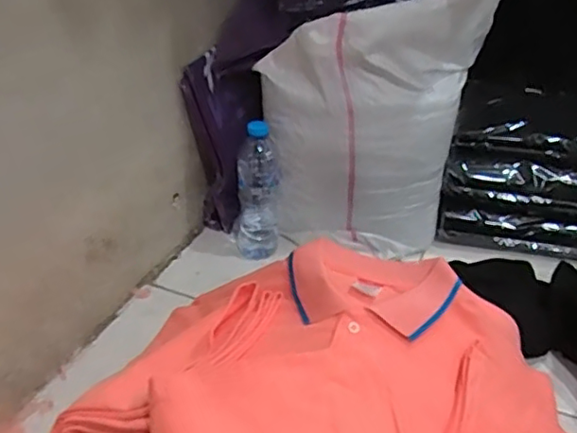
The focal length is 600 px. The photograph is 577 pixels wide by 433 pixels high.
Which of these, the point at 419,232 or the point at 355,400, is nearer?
the point at 355,400

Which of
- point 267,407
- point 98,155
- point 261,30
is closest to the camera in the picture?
point 267,407

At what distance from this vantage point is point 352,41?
837mm

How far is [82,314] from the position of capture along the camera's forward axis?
0.80 m

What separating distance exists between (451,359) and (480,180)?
0.48 metres

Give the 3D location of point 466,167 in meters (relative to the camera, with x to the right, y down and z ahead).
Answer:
(0.304, -0.083, 1.023)

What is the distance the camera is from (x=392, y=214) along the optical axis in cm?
98.5

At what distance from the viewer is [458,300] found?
64.0 centimetres

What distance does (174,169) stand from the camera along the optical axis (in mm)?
949

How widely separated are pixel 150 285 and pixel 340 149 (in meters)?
0.36

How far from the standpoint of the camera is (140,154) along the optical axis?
86.8 cm

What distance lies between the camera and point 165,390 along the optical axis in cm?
51.3

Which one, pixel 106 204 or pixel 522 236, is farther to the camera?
pixel 522 236

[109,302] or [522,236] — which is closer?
[109,302]

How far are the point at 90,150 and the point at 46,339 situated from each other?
0.800 ft

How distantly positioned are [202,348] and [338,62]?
44.5 centimetres

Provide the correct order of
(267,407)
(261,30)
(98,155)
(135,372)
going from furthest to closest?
(261,30) > (98,155) > (135,372) > (267,407)

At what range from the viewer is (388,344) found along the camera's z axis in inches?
23.04

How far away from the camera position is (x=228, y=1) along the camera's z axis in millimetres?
990

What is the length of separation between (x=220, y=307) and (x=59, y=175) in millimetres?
260

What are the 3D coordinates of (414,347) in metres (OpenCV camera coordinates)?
(0.127, 0.132, 0.602)

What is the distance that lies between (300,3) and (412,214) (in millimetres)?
381

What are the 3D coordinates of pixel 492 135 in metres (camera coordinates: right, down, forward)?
(0.346, -0.137, 1.017)
